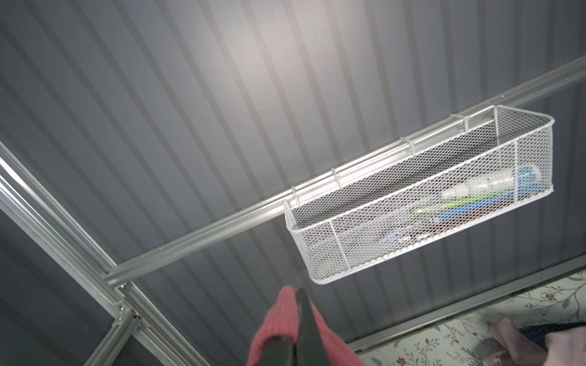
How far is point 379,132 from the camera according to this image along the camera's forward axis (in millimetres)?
386

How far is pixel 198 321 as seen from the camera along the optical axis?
52.9 cm

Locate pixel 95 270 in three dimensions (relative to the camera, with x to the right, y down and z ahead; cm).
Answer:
(-41.1, 17.1, 42.4)

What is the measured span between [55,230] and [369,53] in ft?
2.14

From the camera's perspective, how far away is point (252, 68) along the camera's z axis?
33.5 centimetres

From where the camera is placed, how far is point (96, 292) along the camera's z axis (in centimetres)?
42.7

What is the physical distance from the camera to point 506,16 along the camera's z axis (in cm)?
32.9

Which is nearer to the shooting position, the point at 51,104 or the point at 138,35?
the point at 138,35

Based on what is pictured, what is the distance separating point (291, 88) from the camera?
34.9 centimetres

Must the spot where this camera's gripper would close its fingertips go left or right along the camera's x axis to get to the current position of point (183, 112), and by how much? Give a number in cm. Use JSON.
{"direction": "left", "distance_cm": 18.8}

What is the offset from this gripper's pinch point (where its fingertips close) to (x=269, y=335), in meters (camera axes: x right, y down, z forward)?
(-0.007, -0.005, -0.028)

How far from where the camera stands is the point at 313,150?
39.0 cm

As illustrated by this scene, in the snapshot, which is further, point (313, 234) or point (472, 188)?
point (472, 188)

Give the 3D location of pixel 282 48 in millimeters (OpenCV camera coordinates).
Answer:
(-17, -200, 327)

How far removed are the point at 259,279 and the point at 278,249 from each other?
94 mm

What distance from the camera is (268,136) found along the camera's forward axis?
376 millimetres

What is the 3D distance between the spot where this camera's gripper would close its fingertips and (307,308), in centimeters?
1.8

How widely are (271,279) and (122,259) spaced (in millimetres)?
334

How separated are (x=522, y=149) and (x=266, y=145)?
376 mm

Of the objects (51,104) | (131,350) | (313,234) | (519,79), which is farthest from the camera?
(131,350)

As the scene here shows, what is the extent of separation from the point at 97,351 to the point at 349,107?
0.64 meters

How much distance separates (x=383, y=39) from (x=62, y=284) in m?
0.71

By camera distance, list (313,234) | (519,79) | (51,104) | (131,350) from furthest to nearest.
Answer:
(131,350) → (519,79) → (51,104) → (313,234)

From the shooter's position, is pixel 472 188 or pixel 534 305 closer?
pixel 472 188

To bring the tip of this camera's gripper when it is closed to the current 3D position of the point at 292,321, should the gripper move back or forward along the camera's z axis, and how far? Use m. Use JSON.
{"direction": "back", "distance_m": 0.020}

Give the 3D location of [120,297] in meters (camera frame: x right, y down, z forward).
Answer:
(-0.379, 0.235, 0.448)

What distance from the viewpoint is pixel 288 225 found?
334 mm
